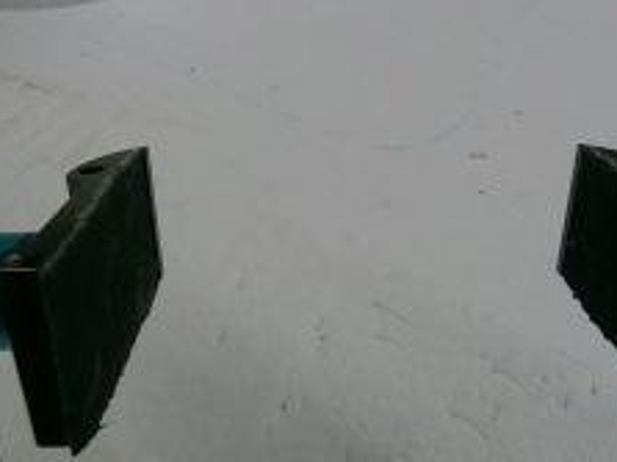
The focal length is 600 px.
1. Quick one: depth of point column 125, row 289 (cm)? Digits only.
9.7
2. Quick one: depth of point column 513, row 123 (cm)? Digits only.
24.2
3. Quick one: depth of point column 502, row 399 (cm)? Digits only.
16.7
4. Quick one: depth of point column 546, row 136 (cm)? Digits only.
23.7
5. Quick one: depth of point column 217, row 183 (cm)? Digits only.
21.6
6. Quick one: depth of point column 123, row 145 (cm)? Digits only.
22.6
